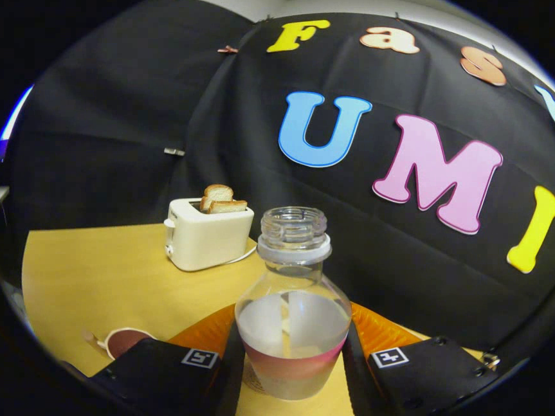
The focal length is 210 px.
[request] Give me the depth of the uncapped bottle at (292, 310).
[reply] 86 mm
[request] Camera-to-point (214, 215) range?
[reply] 454 mm
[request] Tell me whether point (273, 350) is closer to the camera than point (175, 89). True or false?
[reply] true
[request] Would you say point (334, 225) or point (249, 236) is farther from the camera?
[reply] point (249, 236)
